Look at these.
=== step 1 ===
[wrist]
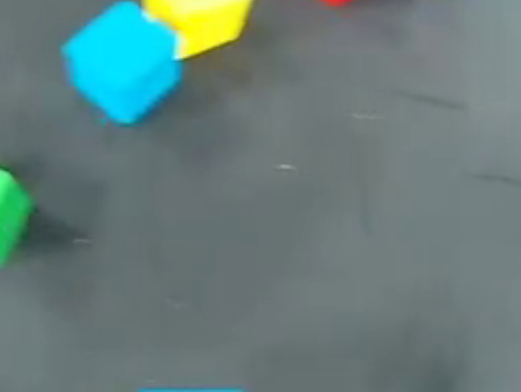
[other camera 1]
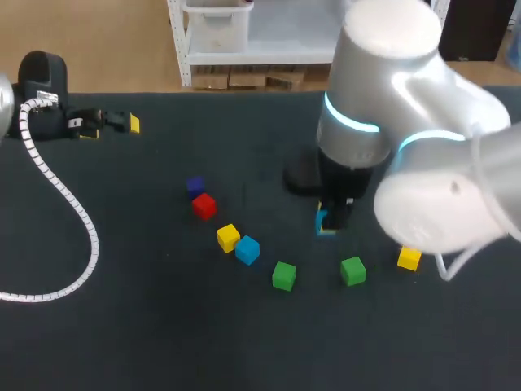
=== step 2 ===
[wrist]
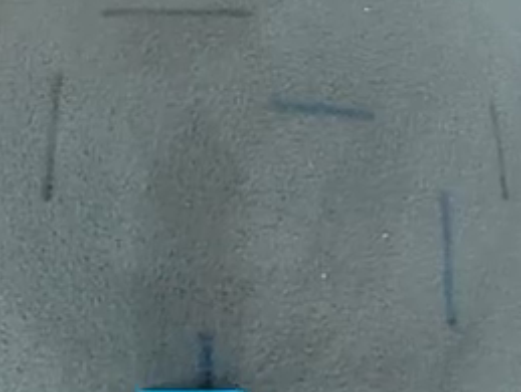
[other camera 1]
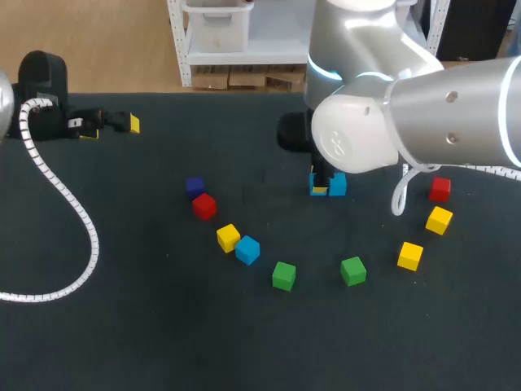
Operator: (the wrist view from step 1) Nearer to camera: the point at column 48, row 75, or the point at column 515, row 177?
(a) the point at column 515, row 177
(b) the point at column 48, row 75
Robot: b
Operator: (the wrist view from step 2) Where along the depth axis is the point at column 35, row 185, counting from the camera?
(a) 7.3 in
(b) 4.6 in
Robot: b
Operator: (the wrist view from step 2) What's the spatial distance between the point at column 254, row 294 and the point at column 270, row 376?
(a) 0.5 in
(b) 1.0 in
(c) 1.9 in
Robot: b
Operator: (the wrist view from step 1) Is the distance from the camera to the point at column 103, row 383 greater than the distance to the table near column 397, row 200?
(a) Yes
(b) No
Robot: b
